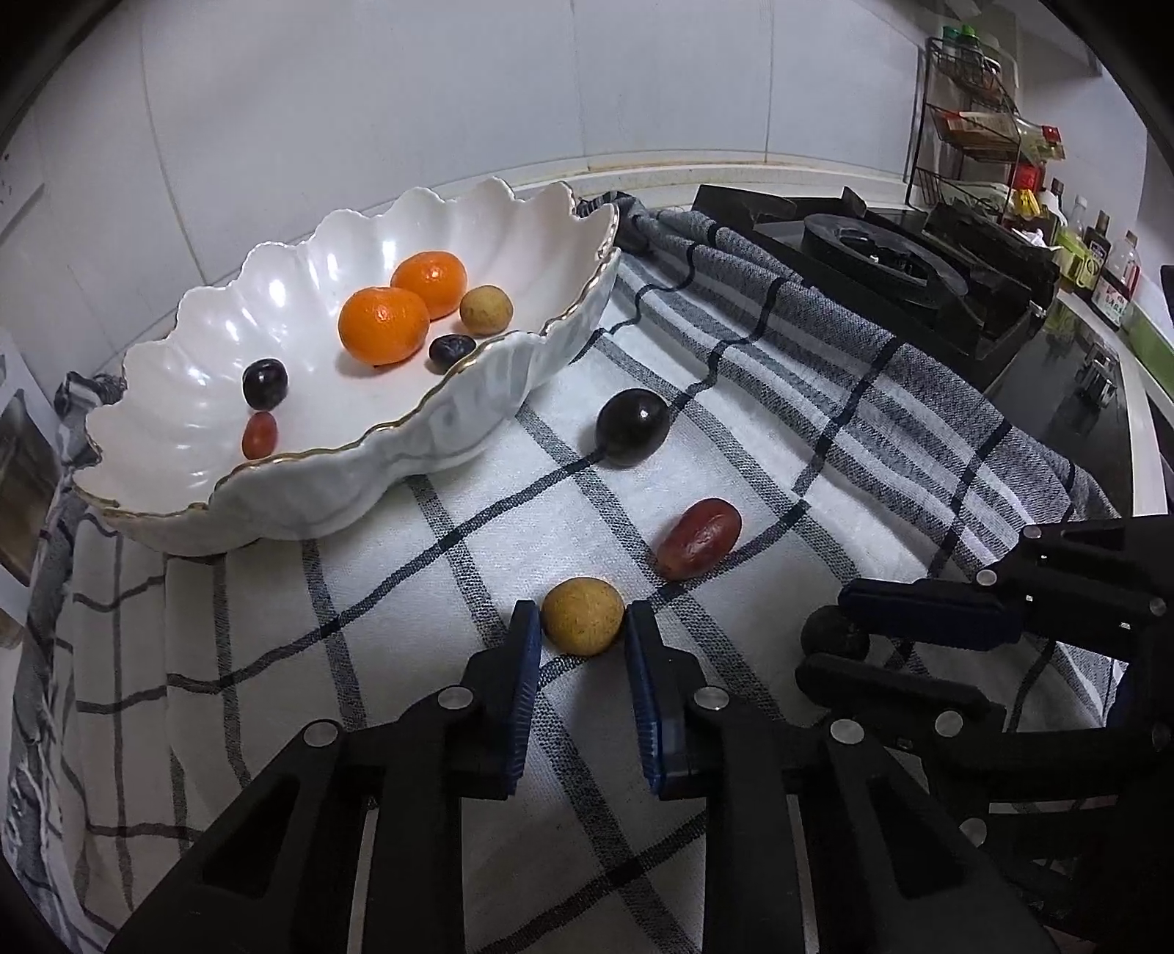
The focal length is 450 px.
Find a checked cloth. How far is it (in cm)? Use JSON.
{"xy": [263, 641], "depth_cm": 12.9}
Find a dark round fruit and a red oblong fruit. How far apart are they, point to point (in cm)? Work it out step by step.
Dark round fruit: at (633, 422), depth ≈ 15.8 cm
Red oblong fruit: at (706, 531), depth ≈ 13.5 cm
Difference in the image plane ≈ 4.2 cm
Depth difference = 15.8 - 13.5 = 2.3 cm
Distance = √(difference in the image plane² + depth difference²) = √(4.2² + 2.3²) = 4.8 cm
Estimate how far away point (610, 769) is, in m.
0.105
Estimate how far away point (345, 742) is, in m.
0.065
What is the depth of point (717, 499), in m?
0.143
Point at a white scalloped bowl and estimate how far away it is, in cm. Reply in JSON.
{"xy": [527, 249], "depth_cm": 23.2}
